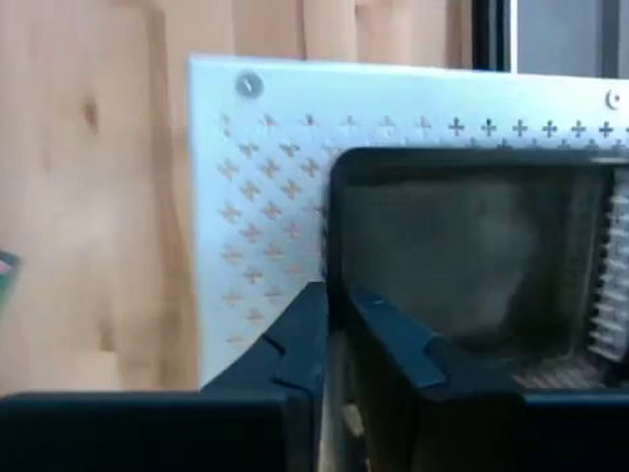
the spot at pixel [531, 42] camera range - 36 cm
the spot at pixel [110, 206]/the spot at pixel [554, 102] closer to camera - The spot at pixel [554, 102]
range the spot at pixel [9, 273] to the spot at pixel [531, 42] - 43 cm
more distant of the spot at pixel [7, 58] / the spot at pixel [581, 122] - The spot at pixel [7, 58]
measured depth of the spot at pixel [363, 307] - 9 cm
